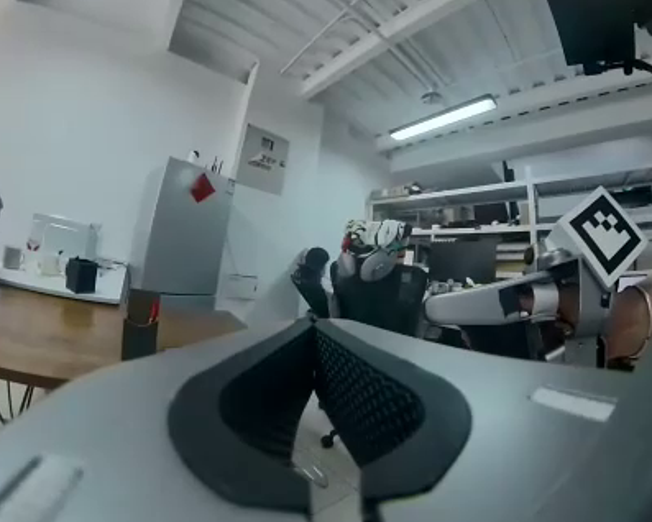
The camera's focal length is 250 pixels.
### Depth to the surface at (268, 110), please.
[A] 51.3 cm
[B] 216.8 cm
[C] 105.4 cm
B

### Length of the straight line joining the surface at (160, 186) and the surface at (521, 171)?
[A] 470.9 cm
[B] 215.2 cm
A

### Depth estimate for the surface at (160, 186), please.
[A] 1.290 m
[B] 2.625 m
A

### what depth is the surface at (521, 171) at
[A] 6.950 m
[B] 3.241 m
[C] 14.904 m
B

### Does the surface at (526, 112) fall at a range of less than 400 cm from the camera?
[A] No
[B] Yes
B

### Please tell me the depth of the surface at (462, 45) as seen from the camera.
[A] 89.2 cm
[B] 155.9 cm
B

